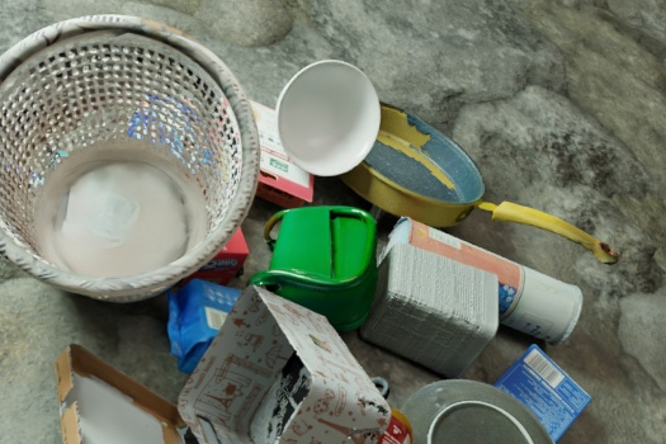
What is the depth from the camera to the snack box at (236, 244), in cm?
113.7
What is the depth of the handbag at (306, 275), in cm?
113.1
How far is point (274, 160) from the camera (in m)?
1.21
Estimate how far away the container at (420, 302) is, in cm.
116.5
